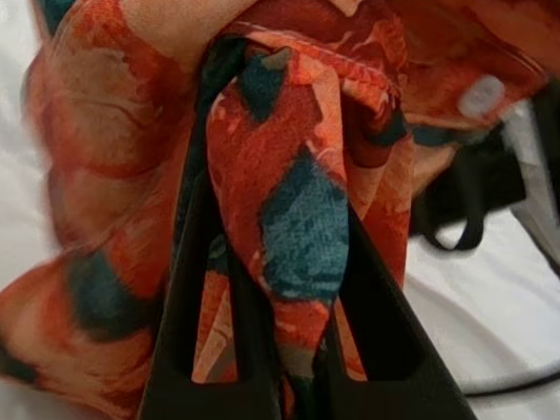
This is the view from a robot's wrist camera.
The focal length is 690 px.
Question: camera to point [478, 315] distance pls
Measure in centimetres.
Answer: Point [478, 315] sits about 63.8 centimetres away.

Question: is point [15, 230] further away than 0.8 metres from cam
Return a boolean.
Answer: false

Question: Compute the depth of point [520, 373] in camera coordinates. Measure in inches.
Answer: That's 24.1 inches.

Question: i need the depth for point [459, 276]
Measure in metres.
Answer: Around 0.655 metres.

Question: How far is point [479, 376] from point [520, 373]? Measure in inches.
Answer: Estimated: 1.6 inches.

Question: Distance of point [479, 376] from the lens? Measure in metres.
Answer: 0.596 metres or so.

